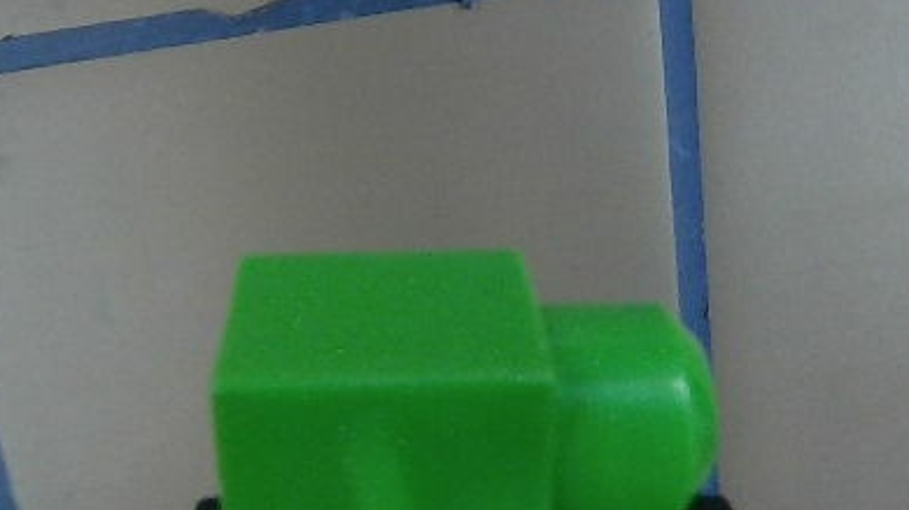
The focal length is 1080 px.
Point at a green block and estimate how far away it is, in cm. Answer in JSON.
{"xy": [404, 406], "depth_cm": 11.5}
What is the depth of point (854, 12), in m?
0.326
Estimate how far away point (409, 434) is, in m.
0.116
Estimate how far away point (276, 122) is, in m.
0.328
